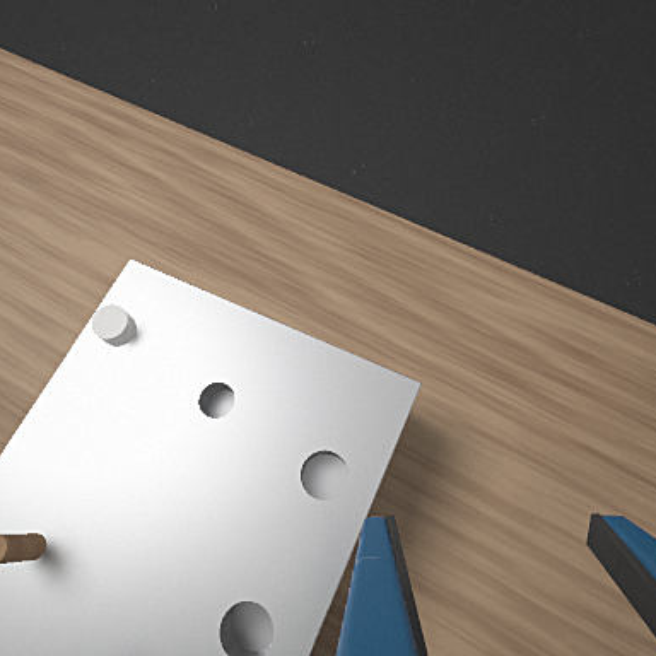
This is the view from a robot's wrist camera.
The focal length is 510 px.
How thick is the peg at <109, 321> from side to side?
1.7cm
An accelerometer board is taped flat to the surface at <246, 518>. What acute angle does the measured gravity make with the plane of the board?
90°
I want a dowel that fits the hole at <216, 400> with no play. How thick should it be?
1.7cm
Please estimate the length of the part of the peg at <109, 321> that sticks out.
1.1cm
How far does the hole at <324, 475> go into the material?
1.1cm
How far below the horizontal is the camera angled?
69°
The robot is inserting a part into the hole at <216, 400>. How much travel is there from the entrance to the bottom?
1.4cm
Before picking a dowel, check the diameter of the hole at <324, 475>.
2.1cm
